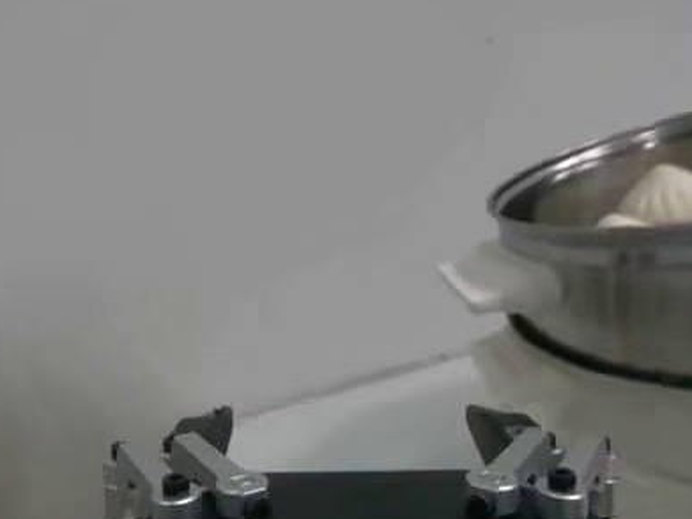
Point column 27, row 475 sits 27.4 inches from the camera.
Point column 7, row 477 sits 27.4 inches from the camera.
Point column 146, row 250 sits 25.2 inches from the camera.
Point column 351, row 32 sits 23.4 inches from the camera.
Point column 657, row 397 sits 10.2 inches from the camera.
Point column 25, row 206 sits 24.5 inches from the camera.
